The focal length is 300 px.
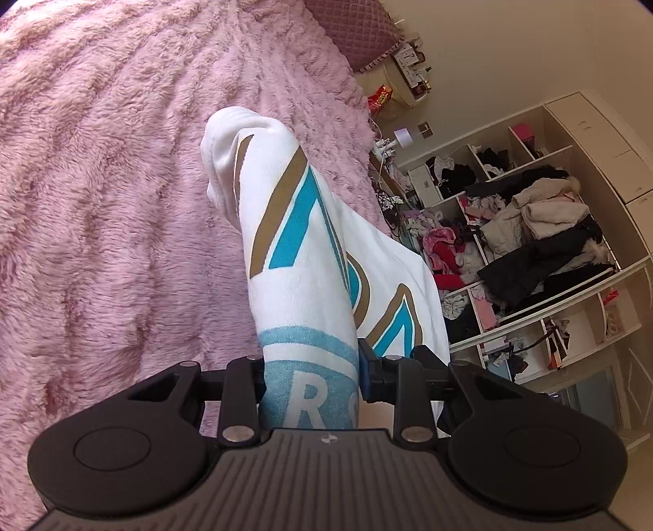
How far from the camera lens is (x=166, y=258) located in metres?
0.239

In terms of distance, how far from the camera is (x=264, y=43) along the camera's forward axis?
803mm

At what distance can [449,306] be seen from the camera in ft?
6.877

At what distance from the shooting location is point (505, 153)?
2499 mm

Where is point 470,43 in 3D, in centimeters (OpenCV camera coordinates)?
(106.1, -169.7, 160.8)

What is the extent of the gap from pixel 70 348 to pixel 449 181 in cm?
283.7

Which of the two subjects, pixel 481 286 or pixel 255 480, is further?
pixel 481 286

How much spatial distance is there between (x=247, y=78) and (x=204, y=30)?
159 mm

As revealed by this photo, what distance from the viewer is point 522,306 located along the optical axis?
1.752 m

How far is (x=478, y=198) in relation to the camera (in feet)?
7.547

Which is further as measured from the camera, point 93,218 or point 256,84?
point 256,84

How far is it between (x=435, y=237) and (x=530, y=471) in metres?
2.497

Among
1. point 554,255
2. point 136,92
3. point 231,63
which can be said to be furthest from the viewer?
point 554,255

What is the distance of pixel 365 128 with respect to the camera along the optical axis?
49.52 inches

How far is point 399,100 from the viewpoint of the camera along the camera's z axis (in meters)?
1.760

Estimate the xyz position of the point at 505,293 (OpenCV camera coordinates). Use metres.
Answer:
(1.172, 0.145, 1.769)

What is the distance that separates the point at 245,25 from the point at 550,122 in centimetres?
277.6

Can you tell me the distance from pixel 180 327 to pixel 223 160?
149 mm

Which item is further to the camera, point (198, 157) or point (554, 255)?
point (554, 255)

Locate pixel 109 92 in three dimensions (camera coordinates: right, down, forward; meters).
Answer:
(-0.229, -0.189, 0.218)

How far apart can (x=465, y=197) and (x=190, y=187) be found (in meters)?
2.500

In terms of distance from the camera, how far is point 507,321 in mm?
1770

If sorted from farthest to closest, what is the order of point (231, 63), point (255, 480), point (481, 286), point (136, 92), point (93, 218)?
point (481, 286), point (231, 63), point (136, 92), point (93, 218), point (255, 480)
